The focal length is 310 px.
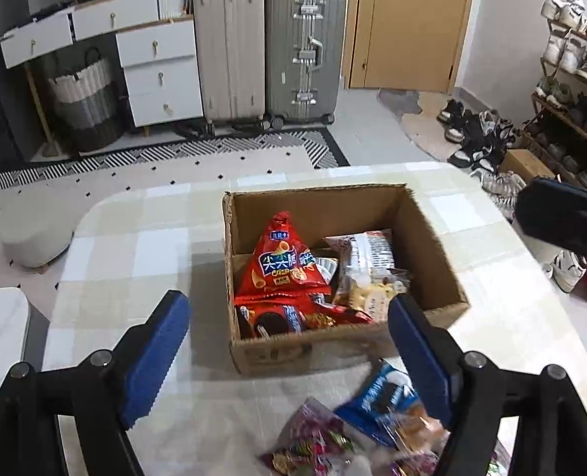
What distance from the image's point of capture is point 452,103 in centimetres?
217.4

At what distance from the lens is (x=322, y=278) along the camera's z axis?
0.355 m

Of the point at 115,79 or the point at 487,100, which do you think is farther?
the point at 487,100

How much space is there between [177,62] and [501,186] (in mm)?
1859

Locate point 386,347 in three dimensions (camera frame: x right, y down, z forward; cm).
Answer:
(10.2, 12.2, 31.7)

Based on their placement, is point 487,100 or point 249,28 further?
point 487,100

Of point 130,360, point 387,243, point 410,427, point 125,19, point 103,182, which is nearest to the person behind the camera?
point 130,360

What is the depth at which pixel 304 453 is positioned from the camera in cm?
26.5

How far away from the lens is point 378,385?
319 millimetres

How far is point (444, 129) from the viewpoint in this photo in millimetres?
2086

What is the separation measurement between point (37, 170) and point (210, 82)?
4.162 ft

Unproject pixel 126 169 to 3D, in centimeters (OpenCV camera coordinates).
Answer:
(-91.6, -36.4, 150.2)

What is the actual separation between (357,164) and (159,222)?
53.26 inches

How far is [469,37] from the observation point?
2185 mm

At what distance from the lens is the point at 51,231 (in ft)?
3.639

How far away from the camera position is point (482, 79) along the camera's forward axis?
2230 mm

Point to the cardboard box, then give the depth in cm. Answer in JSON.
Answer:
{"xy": [429, 244], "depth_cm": 34.7}

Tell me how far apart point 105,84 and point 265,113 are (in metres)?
1.017
